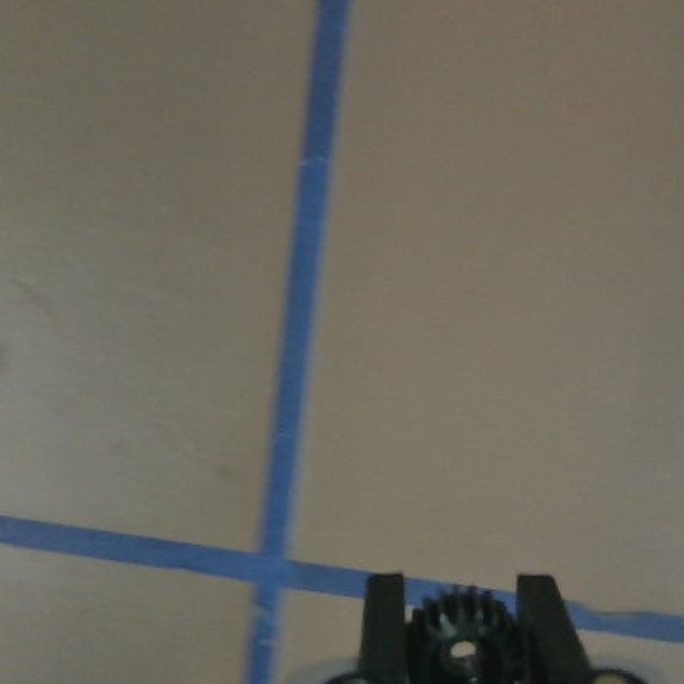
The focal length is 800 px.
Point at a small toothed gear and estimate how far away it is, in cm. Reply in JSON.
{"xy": [461, 638], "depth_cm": 13.3}
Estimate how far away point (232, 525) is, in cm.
26.9
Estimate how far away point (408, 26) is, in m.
0.25
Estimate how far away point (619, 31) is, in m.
0.25
